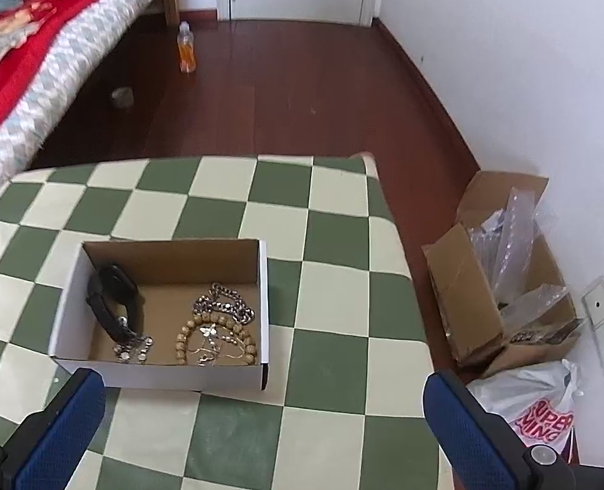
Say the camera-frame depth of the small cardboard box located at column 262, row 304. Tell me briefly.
Roughly 31 centimeters from the viewpoint.
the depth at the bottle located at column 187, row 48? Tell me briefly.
Close to 148 centimeters.
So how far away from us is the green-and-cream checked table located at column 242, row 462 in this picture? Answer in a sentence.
It's roughly 29 centimeters from the lens.
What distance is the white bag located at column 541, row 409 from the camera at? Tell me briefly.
Maybe 58 centimeters.
